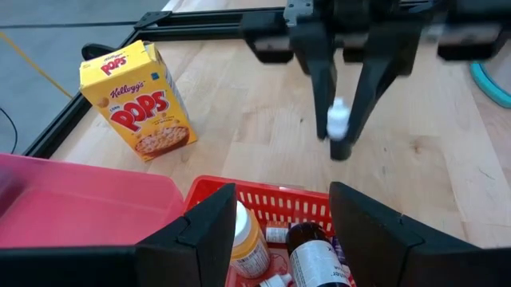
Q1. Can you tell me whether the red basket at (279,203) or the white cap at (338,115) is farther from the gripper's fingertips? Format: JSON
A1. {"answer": "red basket"}

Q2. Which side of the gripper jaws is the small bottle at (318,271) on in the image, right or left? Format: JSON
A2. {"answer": "right"}

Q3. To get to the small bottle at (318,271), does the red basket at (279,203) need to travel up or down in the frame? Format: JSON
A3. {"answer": "down"}

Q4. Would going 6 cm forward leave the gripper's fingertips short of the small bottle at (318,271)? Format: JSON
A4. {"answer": false}

